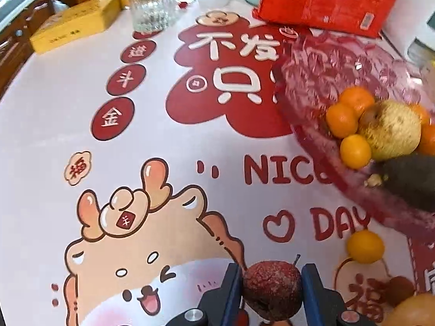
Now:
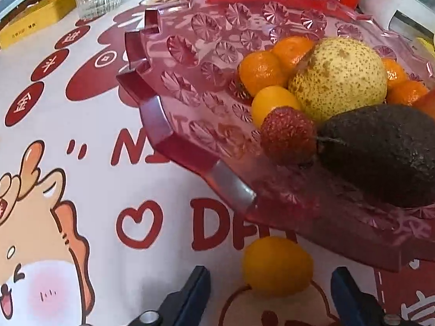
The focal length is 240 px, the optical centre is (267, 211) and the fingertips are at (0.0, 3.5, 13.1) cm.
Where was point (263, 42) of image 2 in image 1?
[331, 85]
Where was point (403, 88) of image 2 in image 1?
[427, 129]
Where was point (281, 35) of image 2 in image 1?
[343, 80]
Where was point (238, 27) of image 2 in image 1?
[316, 73]
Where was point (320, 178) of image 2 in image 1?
[385, 196]
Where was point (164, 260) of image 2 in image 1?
[300, 248]
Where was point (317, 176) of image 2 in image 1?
[384, 195]
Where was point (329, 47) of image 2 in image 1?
[392, 114]
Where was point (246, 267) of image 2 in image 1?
[347, 249]
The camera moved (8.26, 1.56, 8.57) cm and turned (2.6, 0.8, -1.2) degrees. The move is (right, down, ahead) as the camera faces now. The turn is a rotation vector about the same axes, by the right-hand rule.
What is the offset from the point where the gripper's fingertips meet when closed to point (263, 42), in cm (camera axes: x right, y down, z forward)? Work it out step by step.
Same point in image 1: (331, 85)
Lens distortion: too large to triangulate
Depth by eye ~ 18.6 cm
Right of the camera ~ -0.4 cm
Down from the camera ~ -15.9 cm
From the fingertips = (right, down, depth) - fingertips = (-0.4, -15.9, 18.6) - (0.0, 3.5, 13.1) = (-0.4, -19.4, 5.5) cm
Between the fingers? no
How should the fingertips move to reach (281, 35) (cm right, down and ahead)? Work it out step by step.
Same point in image 1: (343, 80)
Lens distortion: too large to triangulate
Depth by eye ~ 19.0 cm
Right of the camera ~ 1.4 cm
Down from the camera ~ -17.4 cm
From the fingertips = (right, down, depth) - fingertips = (1.4, -17.4, 19.0) - (0.0, 3.5, 13.1) = (1.4, -20.9, 5.9) cm
Between the fingers? no
